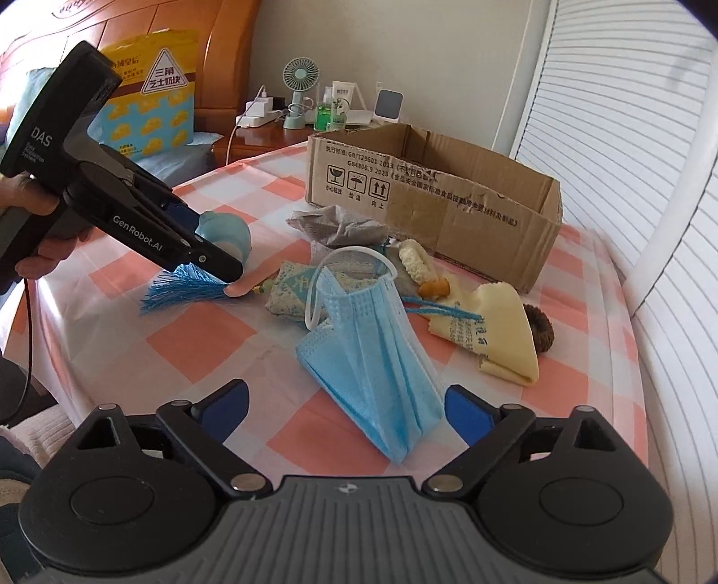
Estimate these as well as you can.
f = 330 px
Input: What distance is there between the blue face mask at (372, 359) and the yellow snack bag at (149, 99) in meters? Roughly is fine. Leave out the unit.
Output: 0.81
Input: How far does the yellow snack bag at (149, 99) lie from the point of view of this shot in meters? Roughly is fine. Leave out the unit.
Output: 0.56
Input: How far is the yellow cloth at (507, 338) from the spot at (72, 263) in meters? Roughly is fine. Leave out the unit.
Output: 0.38
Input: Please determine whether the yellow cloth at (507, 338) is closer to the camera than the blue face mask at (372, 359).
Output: no
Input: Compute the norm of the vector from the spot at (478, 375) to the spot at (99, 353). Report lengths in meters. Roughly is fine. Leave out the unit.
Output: 0.25
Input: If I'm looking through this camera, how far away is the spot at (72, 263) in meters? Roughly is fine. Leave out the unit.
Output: 0.24
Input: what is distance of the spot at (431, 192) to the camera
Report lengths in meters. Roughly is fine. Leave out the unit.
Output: 0.27
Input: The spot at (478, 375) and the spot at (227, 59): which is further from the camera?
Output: spot at (227, 59)
